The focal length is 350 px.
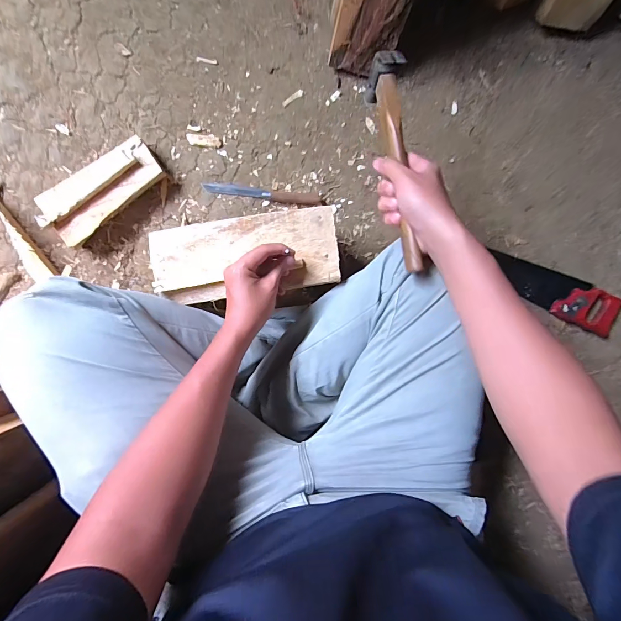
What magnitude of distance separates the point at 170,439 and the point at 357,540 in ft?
0.652

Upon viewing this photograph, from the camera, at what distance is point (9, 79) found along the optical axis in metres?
0.576

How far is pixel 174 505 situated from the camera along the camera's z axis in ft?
1.065

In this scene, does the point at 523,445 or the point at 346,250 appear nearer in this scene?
the point at 523,445

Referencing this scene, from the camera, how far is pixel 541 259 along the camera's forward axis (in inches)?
28.16

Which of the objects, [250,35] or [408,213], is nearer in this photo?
[408,213]

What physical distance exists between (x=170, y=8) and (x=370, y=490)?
0.842m

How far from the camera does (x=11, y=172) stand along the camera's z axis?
0.582 metres

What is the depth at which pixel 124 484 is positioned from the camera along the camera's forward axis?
0.314 metres

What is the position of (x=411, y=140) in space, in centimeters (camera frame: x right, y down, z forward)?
(20.1, -33.8, 69.4)

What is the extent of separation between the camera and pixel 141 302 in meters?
0.451

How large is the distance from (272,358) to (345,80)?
0.547 metres

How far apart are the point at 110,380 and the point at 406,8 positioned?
2.336ft

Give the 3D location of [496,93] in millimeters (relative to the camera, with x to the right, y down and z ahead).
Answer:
(388, -452, 727)

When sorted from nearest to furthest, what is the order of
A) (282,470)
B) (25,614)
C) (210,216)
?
(25,614), (282,470), (210,216)

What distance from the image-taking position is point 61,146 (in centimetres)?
59.3

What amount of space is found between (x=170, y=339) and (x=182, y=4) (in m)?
0.610

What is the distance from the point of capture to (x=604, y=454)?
285mm

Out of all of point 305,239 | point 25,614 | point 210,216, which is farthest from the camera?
point 210,216

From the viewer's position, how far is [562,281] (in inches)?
27.68

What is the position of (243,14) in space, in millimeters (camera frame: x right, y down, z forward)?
(-124, -546, 643)

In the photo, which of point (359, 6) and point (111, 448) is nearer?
point (111, 448)

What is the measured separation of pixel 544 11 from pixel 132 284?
3.182 ft
